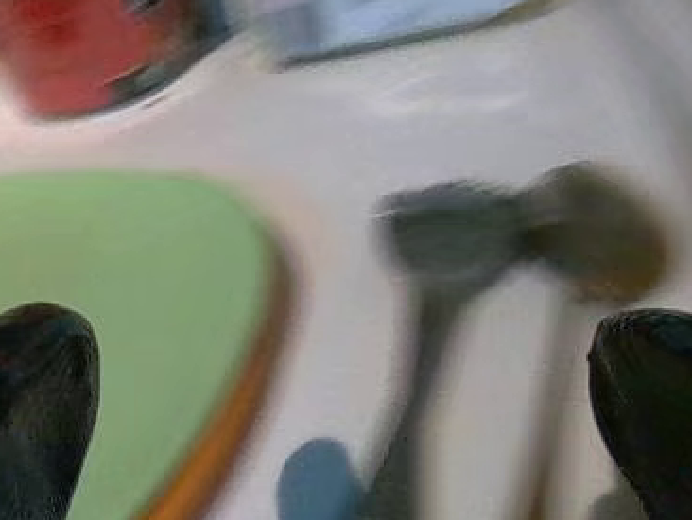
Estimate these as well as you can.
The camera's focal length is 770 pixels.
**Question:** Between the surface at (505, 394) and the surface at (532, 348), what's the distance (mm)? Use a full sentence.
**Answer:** From the surface at (505, 394) to the surface at (532, 348) it is 16 mm.

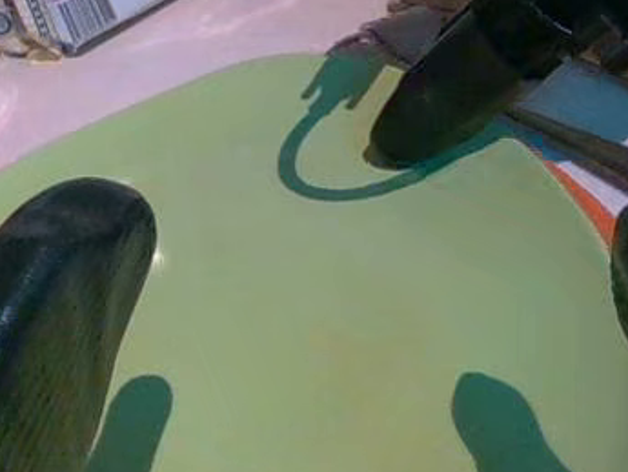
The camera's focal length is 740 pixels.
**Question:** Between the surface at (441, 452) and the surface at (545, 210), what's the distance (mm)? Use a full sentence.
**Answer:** From the surface at (441, 452) to the surface at (545, 210) it is 77 mm.

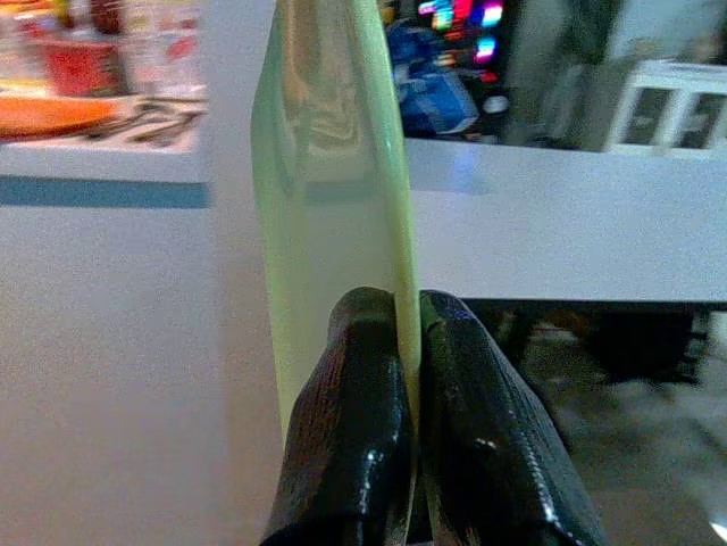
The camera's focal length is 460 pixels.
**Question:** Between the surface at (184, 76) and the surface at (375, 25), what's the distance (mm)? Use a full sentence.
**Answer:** From the surface at (184, 76) to the surface at (375, 25) it is 862 mm.

